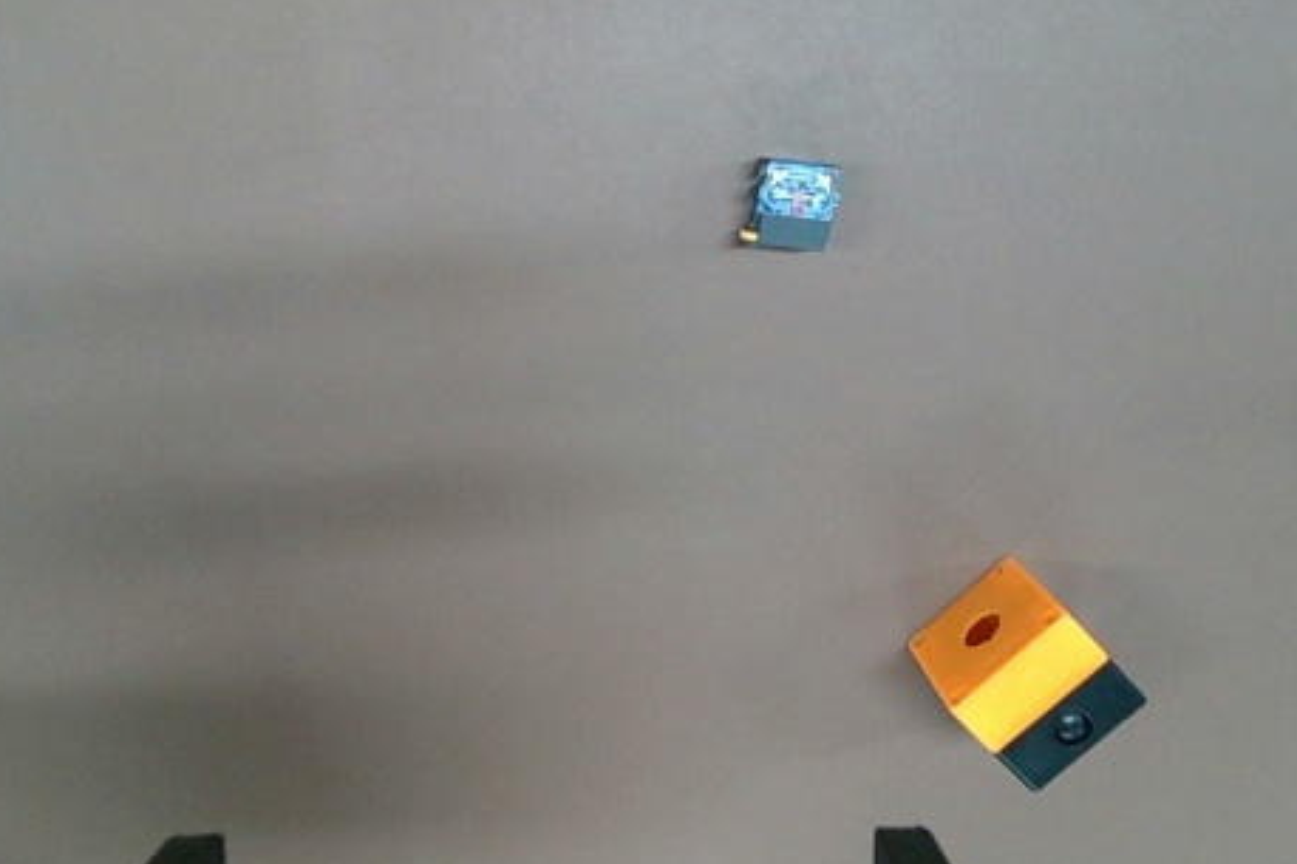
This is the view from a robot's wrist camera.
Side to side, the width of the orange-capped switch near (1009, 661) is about 0.093 meters.
